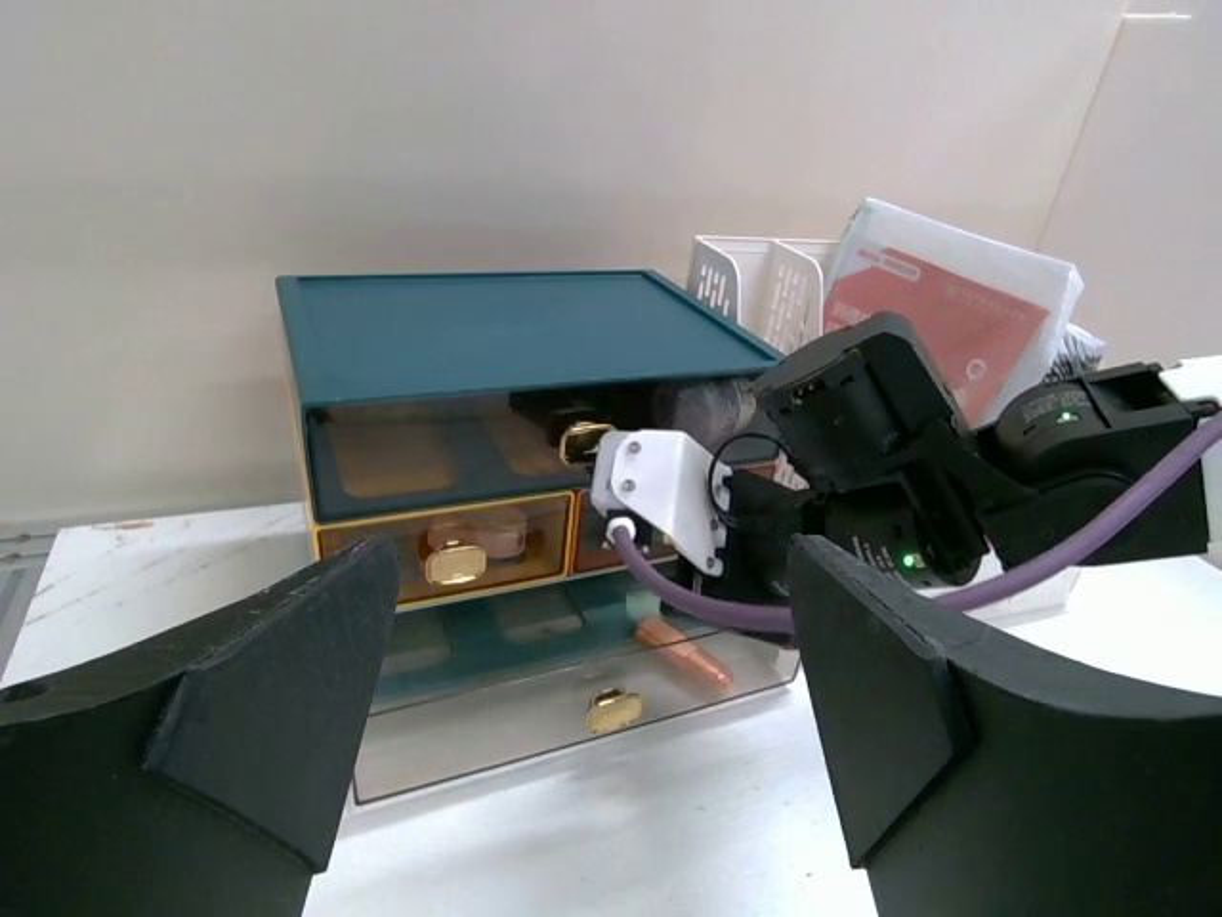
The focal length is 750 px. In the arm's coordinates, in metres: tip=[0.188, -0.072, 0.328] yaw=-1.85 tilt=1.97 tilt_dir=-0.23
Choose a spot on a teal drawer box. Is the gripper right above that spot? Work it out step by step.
Teal drawer box: at (447, 390)
Going straight down, the gripper lands: below the image
Gap right in the image ≈ -0.083 m
Gap up in the image ≈ 0.270 m
Image right, in the arm's axes = (cos(yaw), sin(yaw)) = (cos(-1.85), sin(-1.85)) = (-0.276, -0.961)
Image up, in the arm's axes = (-sin(yaw), cos(yaw)) = (0.961, -0.276)
Move = gap right × image right + gap up × image up = -0.083 × (-0.276, -0.961) + 0.270 × (0.961, -0.276) = (0.282, 0.005) m
Target = tip + move = (0.188, -0.072) + (0.282, 0.005) = (0.470, -0.067) m
Length of the move = √(0.282² + 0.005²) = 0.282 m
Lined up (within 0.02 m)? 0.282 ≥ 0.02, so no
